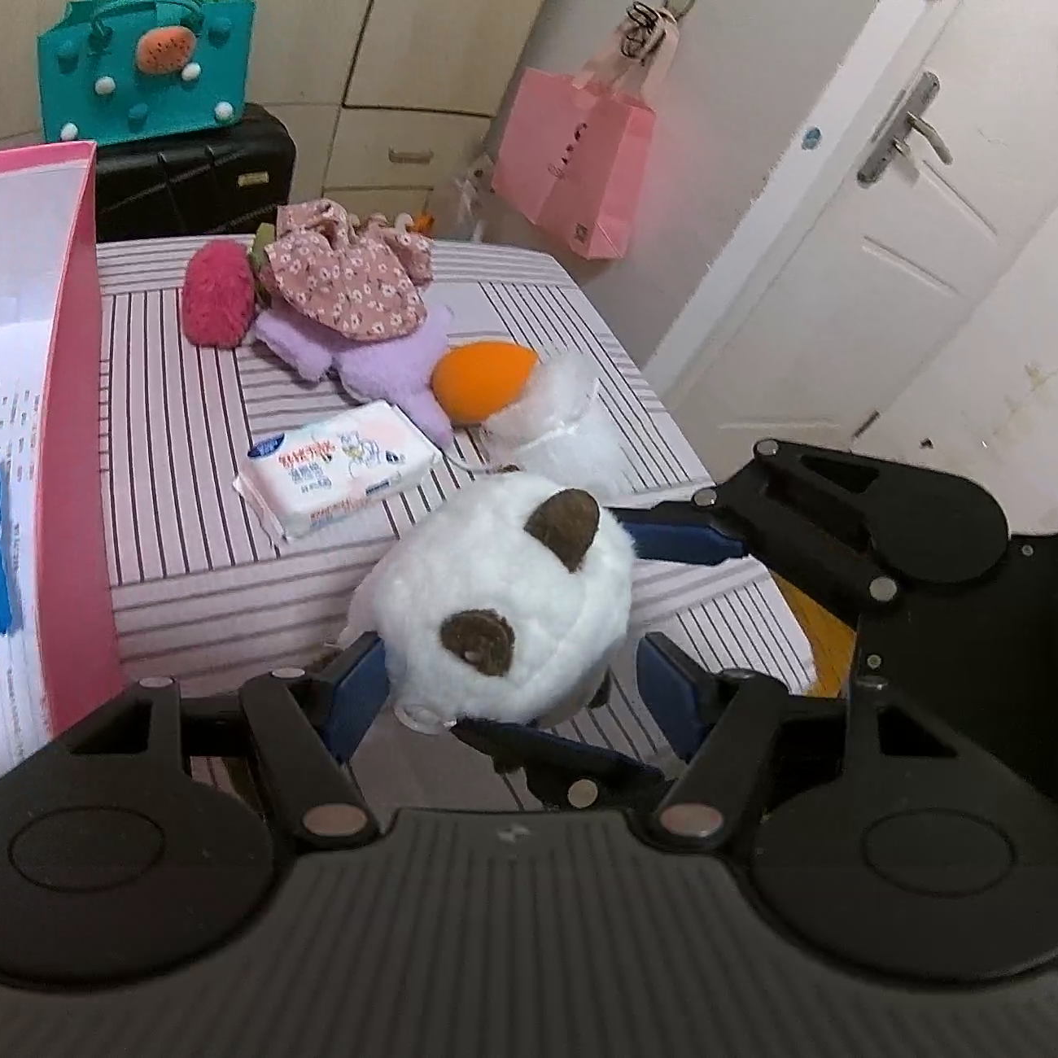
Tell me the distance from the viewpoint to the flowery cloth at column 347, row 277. 10.7 inches
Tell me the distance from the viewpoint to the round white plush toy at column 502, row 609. 5.6 inches
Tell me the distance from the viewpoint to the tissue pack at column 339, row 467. 10.1 inches
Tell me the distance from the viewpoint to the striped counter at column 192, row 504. 9.5 inches
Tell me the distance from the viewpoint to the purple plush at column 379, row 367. 11.5 inches
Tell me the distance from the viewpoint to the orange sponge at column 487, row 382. 11.6 inches
